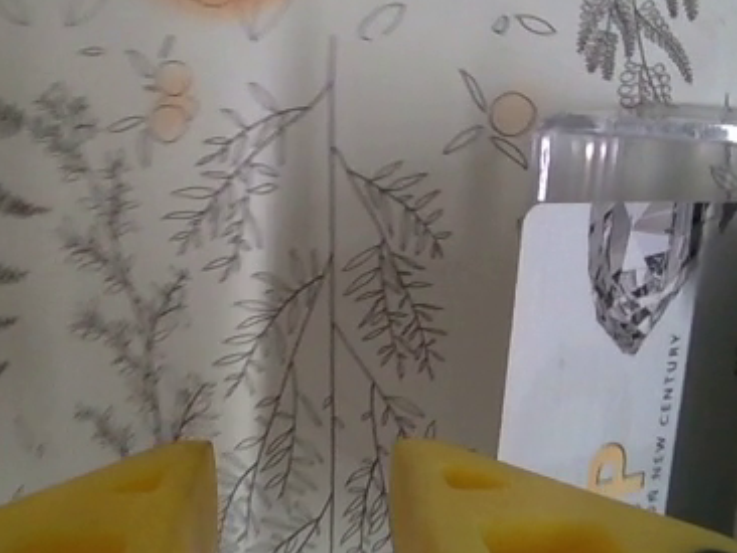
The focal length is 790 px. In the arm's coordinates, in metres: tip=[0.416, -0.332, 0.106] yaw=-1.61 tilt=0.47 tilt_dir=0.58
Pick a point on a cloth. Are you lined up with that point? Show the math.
Cloth: pixel (41, 107)
Going straight down, the gripper lands at: (409, 315)
Gap right in the image ~ -0.089 m
Gap up in the image ~ 0.049 m
Image right, in the arm's axes = (cos(yaw), sin(yaw)) = (cos(-1.61), sin(-1.61)) = (-0.039, -0.999)
Image up, in the arm's axes = (-sin(yaw), cos(yaw)) = (0.999, -0.039)
Move = gap right * image right + gap up * image up = -0.089 * (-0.039, -0.999) + 0.049 * (0.999, -0.039) = (0.052, 0.087) m
New position = tip + move = (0.416, -0.332) + (0.052, 0.087) = (0.468, -0.245) m
Length of the move = sqrt(0.052**2 + 0.087**2) = 0.101 m
Lined up (within 0.02 m)? 0.101 >= 0.02, so no
